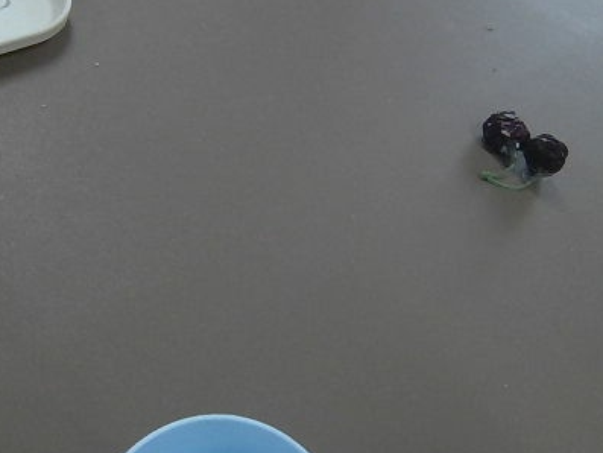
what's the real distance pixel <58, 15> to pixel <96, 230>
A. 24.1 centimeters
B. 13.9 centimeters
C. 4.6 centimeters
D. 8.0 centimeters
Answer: B
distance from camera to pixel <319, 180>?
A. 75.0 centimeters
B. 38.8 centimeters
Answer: B
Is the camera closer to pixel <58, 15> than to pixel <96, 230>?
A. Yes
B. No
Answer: B
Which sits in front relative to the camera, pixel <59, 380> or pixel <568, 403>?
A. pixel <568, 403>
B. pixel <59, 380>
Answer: B
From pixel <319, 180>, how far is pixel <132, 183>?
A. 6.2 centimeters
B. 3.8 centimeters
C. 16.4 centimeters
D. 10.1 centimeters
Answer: D
